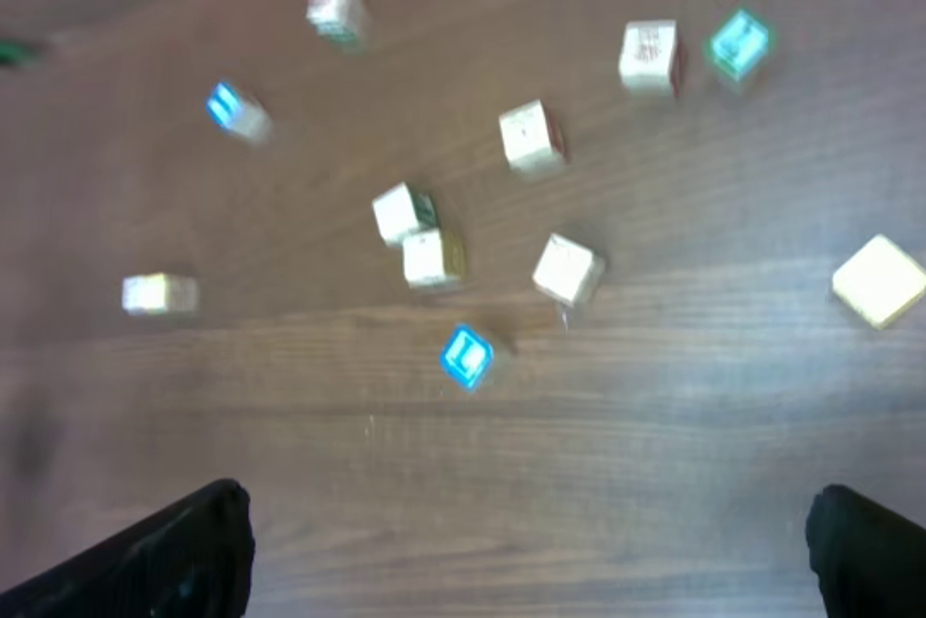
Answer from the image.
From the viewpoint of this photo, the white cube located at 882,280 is 258 mm away.
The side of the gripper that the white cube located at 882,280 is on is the right.
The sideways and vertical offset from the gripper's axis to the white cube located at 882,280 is 157 mm right and 25 mm down.
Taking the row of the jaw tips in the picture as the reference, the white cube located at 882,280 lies above it.
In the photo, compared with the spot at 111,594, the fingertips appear higher.
